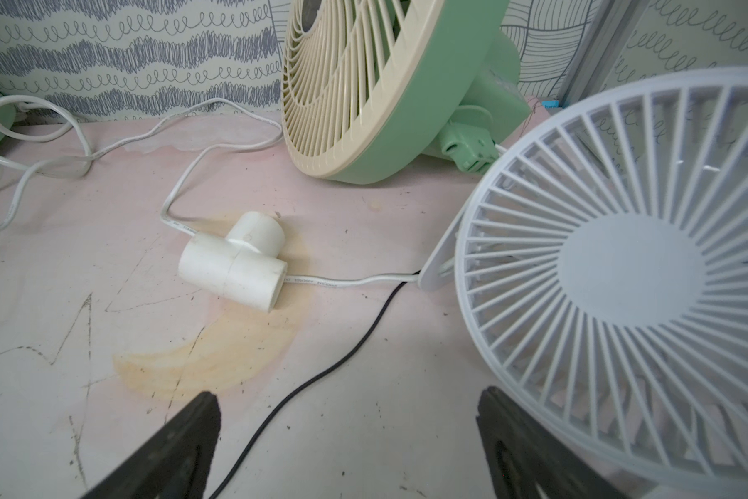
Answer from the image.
The camera is separated from the white fan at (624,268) by 10 cm.
The horizontal offset in the image from the tool tip to the white fan is 10 cm right.
